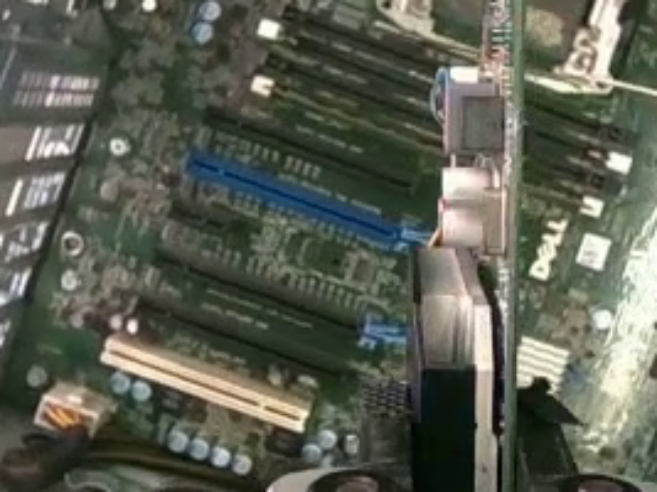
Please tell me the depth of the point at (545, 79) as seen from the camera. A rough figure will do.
Roughly 15 inches
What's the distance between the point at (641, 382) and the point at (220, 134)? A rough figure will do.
Roughly 8 inches
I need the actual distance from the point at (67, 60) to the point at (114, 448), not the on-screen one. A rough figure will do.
Roughly 6 inches
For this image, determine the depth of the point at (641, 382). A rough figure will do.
Roughly 16 inches
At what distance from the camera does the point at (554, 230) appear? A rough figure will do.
Roughly 16 inches
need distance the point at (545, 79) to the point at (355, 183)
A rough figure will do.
Roughly 3 inches
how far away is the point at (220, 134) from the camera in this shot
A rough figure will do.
Roughly 16 inches
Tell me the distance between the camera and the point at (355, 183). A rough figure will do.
Roughly 16 inches
